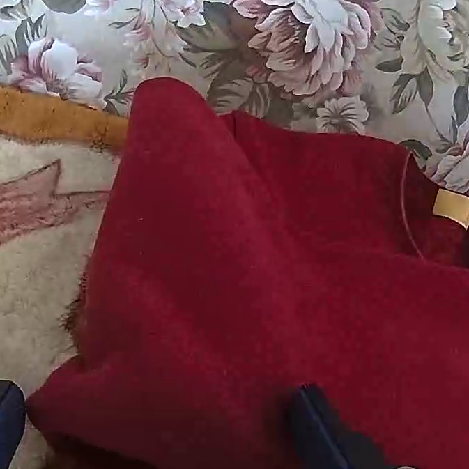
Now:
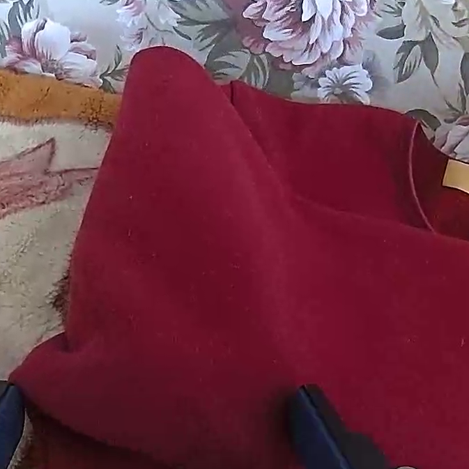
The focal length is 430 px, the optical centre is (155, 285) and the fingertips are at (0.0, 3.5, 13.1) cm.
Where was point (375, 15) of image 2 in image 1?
[374, 49]
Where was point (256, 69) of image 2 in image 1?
[257, 98]
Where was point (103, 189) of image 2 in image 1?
[113, 215]
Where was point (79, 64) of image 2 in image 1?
[84, 85]
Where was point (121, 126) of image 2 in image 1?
[129, 155]
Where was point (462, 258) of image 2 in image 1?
[450, 281]
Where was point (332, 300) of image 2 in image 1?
[328, 326]
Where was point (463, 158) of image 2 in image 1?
[452, 187]
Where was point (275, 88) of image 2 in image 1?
[275, 117]
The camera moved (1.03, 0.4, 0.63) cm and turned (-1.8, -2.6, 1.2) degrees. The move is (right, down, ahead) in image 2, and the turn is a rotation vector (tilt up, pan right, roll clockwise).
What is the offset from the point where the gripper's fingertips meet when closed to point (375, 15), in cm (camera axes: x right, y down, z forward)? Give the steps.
Match in image 1: (374, 49)
Lens distortion: too large to triangulate
Depth ≈ 17.5 cm
Right of the camera ≈ 11.8 cm
Down from the camera ≈ -14.5 cm
Offset = (right, down, depth) - fingertips = (11.8, -14.5, 17.5) - (0.0, 3.5, 13.1) = (11.8, -18.0, 4.4) cm
Between the fingers? no
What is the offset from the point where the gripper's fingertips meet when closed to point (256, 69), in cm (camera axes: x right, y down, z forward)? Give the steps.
Match in image 1: (257, 98)
Lens distortion: too large to triangulate
Depth ≈ 21.1 cm
Right of the camera ≈ 5.5 cm
Down from the camera ≈ -11.9 cm
Offset = (right, down, depth) - fingertips = (5.5, -11.9, 21.1) - (0.0, 3.5, 13.1) = (5.5, -15.4, 8.0) cm
Between the fingers? no
